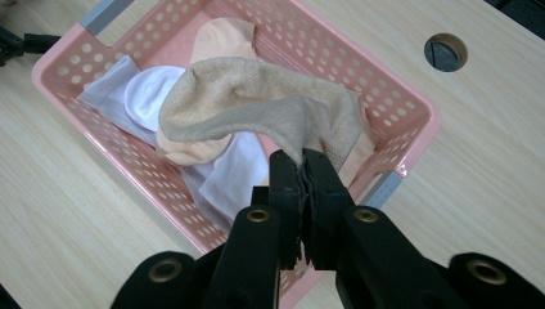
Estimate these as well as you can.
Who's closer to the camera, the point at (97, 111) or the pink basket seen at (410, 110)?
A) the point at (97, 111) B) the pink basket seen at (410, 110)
B

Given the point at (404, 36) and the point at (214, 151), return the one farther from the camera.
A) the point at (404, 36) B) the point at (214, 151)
A

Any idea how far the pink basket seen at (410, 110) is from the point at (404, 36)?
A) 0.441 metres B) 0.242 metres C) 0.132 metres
C

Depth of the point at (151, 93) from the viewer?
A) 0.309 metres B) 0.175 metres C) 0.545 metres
A

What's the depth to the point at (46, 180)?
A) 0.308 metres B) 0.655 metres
A

